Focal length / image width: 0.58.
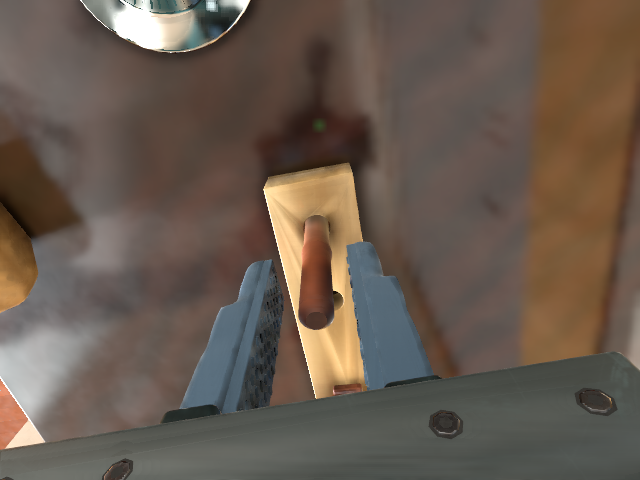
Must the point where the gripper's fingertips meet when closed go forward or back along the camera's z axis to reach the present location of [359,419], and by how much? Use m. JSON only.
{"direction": "back", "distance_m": 0.094}

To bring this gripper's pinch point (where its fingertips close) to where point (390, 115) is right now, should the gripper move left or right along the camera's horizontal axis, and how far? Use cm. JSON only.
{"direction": "right", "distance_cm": 3.8}

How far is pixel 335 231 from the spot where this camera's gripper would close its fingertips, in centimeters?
4.7

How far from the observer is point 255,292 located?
0.128 metres

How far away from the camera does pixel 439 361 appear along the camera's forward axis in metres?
0.258

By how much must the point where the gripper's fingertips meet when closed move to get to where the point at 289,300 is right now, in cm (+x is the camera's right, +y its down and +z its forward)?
(-1.7, 2.5, 8.5)

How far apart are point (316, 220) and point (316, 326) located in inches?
2.89

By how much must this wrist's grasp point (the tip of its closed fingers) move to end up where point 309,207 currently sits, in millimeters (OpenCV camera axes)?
(-3, -29, 37)

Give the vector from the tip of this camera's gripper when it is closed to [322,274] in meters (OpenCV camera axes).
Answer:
(0.003, -0.001, -0.014)

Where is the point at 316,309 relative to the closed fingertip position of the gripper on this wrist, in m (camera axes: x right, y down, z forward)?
(0.001, 0.009, -0.031)

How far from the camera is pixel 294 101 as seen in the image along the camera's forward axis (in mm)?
189

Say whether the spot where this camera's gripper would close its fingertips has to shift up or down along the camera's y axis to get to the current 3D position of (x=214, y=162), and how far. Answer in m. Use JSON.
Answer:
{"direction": "up", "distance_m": 0.054}

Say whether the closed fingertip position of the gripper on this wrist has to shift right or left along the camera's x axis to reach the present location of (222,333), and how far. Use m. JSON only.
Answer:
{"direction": "left", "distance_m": 0.026}

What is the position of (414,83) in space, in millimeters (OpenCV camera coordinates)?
(46, -77, 186)

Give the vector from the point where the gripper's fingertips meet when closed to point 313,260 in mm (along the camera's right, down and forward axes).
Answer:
(0, -5, -4)

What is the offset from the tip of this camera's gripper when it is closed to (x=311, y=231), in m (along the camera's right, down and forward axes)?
(-0.002, -0.017, 0.023)

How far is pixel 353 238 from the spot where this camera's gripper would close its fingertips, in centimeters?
5.0

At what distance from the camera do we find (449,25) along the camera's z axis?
176 mm
